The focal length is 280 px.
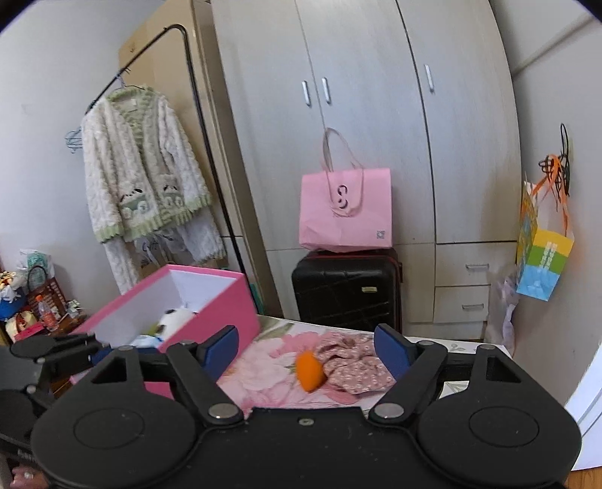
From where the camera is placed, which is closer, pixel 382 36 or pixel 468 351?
pixel 468 351

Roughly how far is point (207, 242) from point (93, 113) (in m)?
0.85

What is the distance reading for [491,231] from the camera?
858 millimetres

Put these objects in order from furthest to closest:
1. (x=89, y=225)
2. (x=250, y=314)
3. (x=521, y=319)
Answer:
1. (x=89, y=225)
2. (x=521, y=319)
3. (x=250, y=314)

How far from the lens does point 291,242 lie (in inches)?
45.18

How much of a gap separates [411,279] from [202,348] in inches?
41.81

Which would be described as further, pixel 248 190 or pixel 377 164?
pixel 248 190

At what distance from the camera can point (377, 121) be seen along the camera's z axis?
82.6 cm

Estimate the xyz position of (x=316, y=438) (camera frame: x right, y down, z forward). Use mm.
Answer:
(2, 34, 48)

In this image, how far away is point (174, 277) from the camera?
1.673 feet

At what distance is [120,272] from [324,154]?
0.94m

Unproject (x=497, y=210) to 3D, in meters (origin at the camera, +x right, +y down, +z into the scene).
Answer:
(0.687, -0.201, 0.817)

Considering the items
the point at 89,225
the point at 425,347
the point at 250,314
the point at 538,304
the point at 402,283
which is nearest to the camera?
the point at 425,347

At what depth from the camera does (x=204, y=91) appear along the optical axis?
1.05 m

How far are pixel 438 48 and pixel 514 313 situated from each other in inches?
39.13

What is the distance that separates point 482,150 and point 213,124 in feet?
3.64

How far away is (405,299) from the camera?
1108 millimetres

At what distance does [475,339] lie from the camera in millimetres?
1090

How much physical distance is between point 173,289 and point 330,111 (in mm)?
758

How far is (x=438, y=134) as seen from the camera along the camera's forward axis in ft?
2.55

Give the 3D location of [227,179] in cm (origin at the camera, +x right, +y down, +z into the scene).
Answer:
(-36.4, -40.5, 123.6)

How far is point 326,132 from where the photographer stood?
898 millimetres

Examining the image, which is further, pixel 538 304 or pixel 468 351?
pixel 538 304
